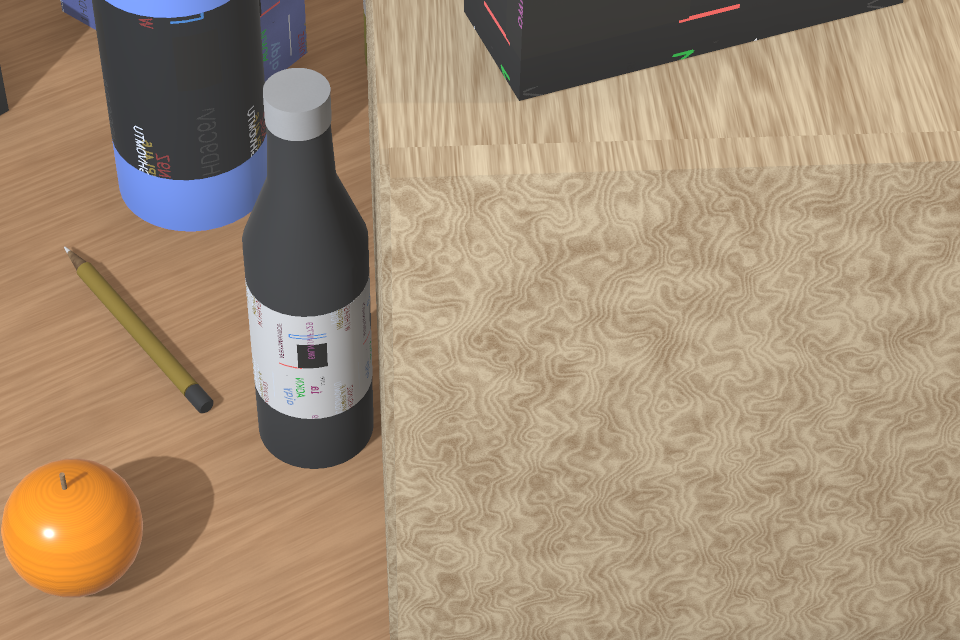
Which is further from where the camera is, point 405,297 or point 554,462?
point 554,462

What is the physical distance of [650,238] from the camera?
81.6cm

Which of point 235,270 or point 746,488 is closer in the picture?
point 746,488

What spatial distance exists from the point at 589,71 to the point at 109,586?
1.265 feet

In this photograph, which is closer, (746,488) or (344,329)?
(746,488)

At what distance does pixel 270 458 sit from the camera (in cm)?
111.3

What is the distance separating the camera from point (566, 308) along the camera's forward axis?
2.762 feet

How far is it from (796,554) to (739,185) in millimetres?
237

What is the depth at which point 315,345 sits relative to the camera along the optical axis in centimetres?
104.0

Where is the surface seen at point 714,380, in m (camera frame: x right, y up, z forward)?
(0.095, -0.025, 0.879)

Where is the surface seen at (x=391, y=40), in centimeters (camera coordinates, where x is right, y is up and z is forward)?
(-3.4, 10.8, 83.8)

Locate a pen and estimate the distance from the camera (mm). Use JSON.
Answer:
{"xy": [142, 334], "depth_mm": 1157}

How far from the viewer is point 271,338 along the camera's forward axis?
3.423ft

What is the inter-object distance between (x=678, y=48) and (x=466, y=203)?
106 mm

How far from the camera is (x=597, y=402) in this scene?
34.84 inches

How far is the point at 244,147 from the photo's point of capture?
1.20m

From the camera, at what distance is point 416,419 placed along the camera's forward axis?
0.89 m

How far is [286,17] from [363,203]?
5.27 inches
